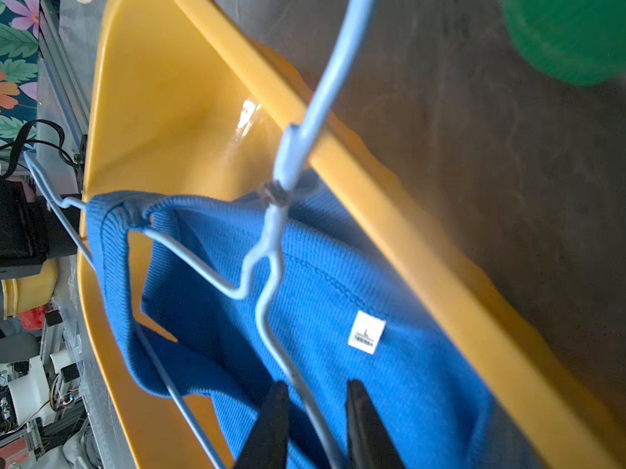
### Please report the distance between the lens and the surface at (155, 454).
About 20.0 centimeters

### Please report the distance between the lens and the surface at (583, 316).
About 9.5 centimeters

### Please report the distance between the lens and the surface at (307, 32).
About 14.0 centimeters

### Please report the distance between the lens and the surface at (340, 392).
About 13.8 centimeters

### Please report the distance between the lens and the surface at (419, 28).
About 11.1 centimeters

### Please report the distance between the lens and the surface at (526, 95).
About 9.5 centimeters

